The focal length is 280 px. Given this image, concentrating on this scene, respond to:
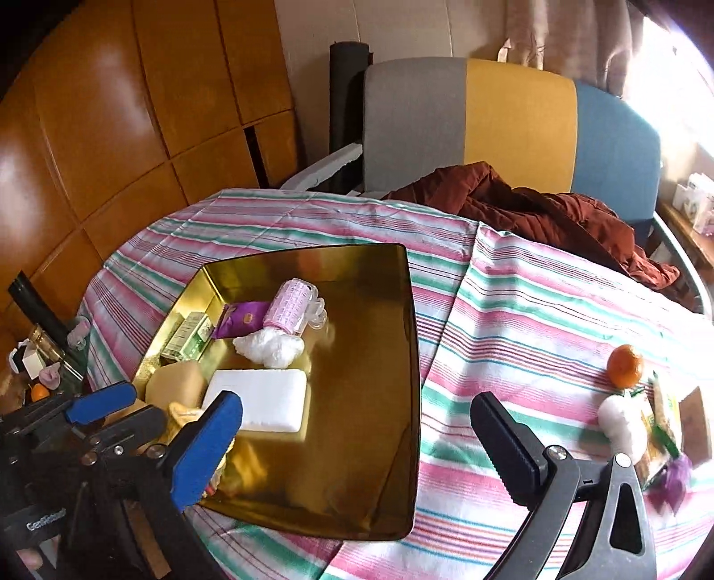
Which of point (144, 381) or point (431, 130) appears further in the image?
point (431, 130)

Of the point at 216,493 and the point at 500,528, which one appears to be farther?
the point at 216,493

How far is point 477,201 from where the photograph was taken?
49.7 centimetres

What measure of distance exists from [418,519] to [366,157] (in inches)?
42.55

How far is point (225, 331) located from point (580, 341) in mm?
413

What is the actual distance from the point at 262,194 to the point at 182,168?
47.9 centimetres

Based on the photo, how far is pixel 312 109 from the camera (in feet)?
3.67

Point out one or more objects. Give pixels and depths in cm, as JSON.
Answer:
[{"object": "dark red garment", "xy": [535, 209], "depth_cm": 44.0}, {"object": "striped cloth", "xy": [514, 321], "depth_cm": 27.0}]

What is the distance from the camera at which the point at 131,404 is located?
147 millimetres

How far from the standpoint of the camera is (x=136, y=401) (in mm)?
170

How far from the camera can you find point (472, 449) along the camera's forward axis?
190mm

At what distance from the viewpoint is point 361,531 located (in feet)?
0.52

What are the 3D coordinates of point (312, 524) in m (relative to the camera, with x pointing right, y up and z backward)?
(-0.034, -0.165, -0.166)

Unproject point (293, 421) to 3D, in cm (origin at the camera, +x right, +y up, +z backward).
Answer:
(-5.1, -8.9, -21.0)

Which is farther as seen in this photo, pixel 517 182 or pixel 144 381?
pixel 517 182

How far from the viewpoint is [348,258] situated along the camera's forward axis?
0.32 meters

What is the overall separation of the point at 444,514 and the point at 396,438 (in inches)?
3.06

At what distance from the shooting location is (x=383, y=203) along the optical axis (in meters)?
0.49
